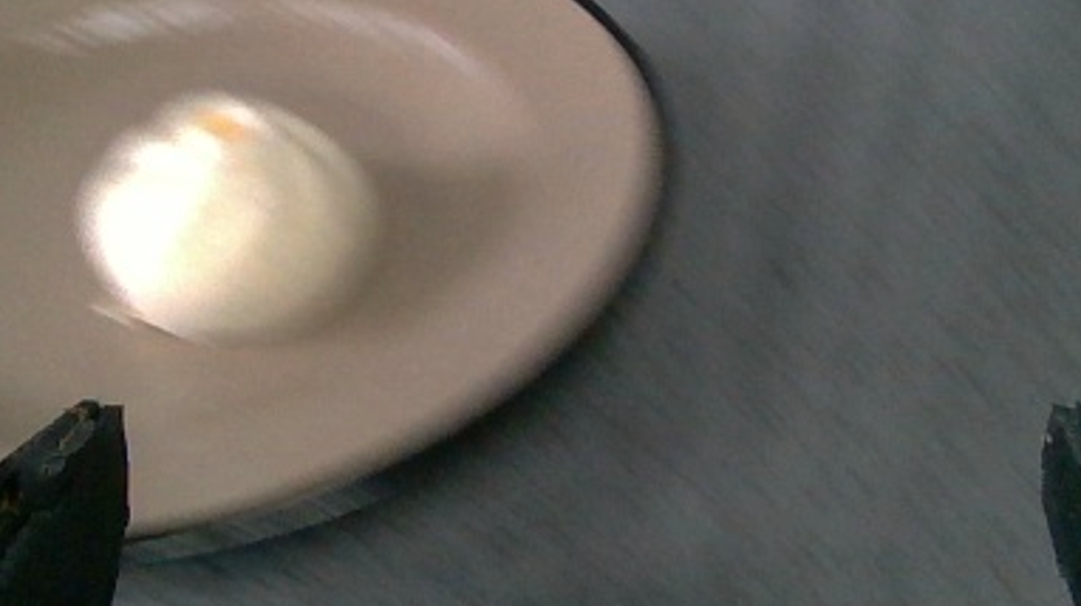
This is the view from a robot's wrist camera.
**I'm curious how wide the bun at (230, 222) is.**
5.4cm.

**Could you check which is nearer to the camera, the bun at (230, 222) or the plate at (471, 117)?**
The bun.

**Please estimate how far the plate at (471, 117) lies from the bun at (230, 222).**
7.7cm.

